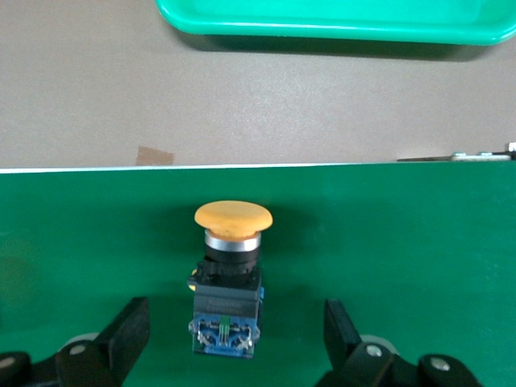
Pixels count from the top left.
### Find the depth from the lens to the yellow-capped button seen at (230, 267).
150 mm

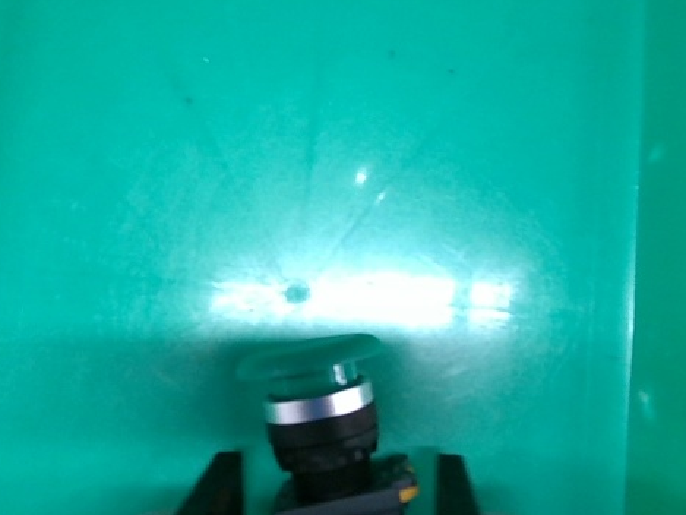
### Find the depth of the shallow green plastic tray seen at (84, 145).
172 mm

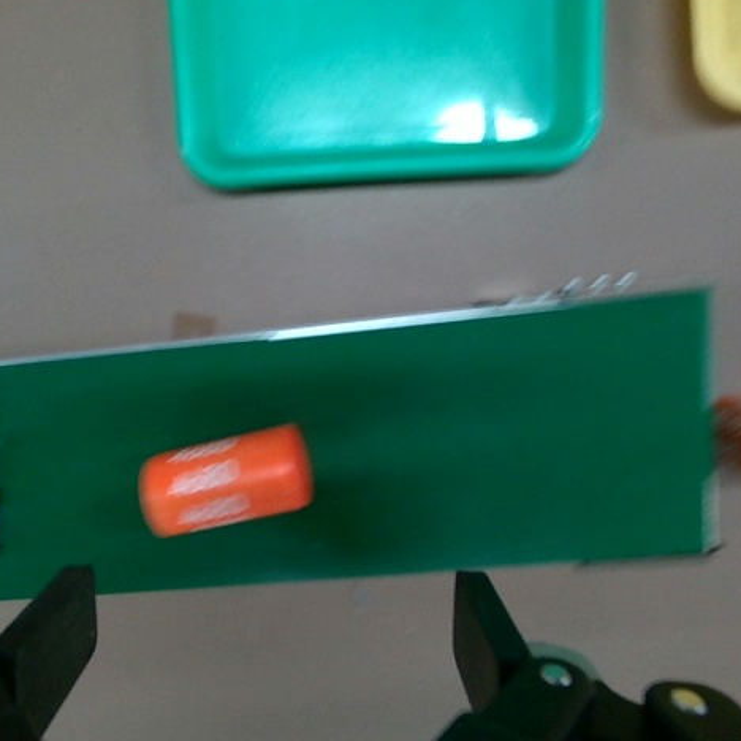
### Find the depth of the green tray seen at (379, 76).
383 mm

